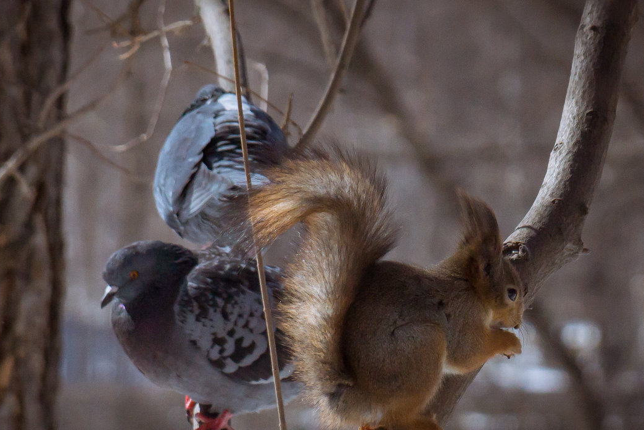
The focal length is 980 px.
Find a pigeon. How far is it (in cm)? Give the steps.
Location: (197, 327)
Edges: (121, 248), (272, 405)
Span in pixels = √((272 - 121)² + (405 - 248)²) = 218 px
Actual span ≈ 18.5 cm
Distance from the camera = focal length · actual span / span in pixels = 980 · 18.5 / 218 = 83.2 cm
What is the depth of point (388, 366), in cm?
68.9
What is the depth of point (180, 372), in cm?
82.1
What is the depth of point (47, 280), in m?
1.20
